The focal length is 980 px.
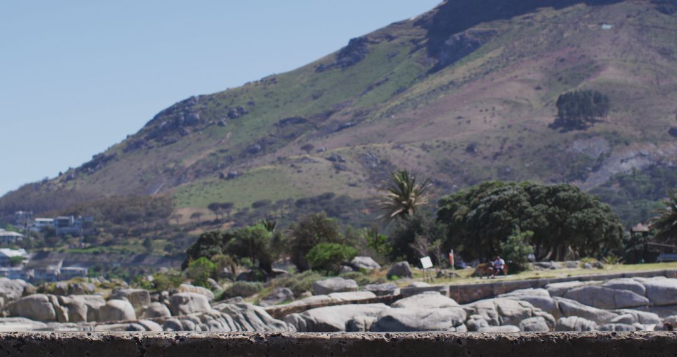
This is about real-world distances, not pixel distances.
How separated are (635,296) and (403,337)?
2507cm

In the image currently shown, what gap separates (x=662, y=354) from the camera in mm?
5598

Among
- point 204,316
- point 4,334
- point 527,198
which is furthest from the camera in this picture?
point 527,198

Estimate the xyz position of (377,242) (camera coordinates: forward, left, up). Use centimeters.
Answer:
(6481, -256, -426)

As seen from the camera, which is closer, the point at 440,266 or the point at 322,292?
the point at 322,292

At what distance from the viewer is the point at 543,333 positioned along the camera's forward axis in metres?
5.73

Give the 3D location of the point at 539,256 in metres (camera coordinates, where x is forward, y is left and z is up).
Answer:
(51.00, -10.49, -4.08)

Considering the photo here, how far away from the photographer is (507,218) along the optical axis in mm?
50125

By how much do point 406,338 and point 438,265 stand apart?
4258cm

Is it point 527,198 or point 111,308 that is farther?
point 527,198

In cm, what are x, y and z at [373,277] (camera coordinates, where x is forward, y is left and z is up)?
(4366, -156, -441)

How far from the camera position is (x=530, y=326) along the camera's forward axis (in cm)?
2508

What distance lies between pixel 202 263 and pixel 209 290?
13267mm

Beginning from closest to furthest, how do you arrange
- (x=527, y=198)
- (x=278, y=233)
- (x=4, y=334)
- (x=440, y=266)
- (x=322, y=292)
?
(x=4, y=334)
(x=322, y=292)
(x=440, y=266)
(x=527, y=198)
(x=278, y=233)

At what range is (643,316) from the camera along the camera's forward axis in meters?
26.3

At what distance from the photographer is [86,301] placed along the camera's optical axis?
33531 millimetres

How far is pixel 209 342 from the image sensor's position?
561cm

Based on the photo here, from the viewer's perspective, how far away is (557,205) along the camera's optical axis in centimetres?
5138

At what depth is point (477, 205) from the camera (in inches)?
2267

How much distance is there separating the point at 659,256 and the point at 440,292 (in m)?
17.2

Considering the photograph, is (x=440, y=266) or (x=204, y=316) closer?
(x=204, y=316)

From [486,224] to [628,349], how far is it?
46.3m

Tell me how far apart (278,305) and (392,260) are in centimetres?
2708
